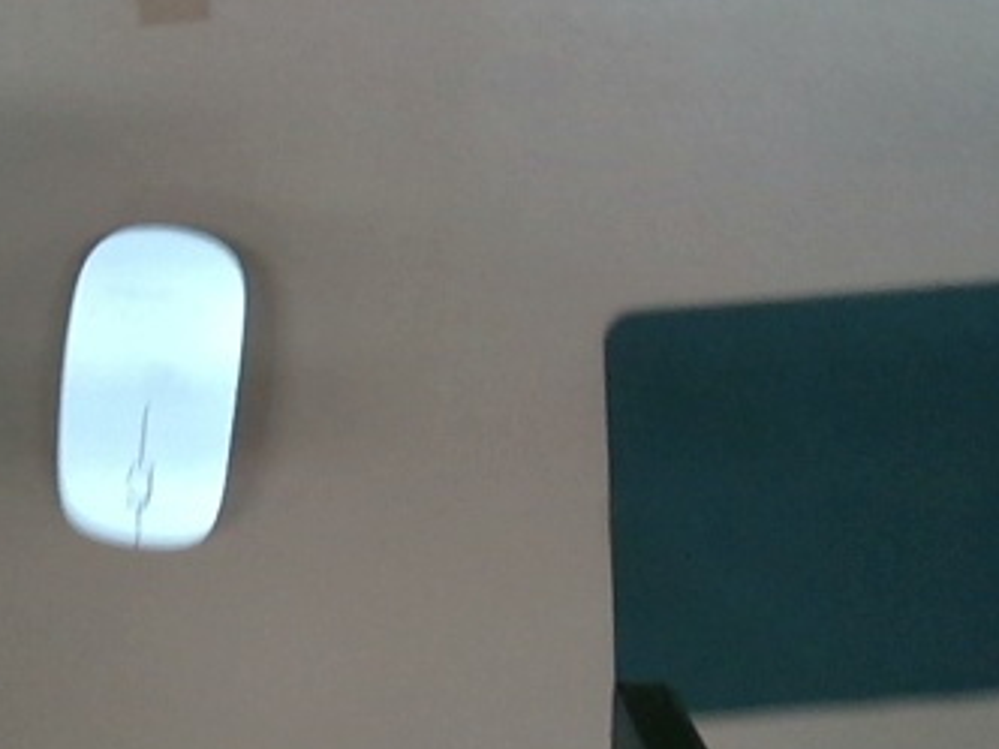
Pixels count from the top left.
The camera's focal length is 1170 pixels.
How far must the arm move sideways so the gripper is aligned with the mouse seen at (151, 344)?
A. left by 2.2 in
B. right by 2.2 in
A
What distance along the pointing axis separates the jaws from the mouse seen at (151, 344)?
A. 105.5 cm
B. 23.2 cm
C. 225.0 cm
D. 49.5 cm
B
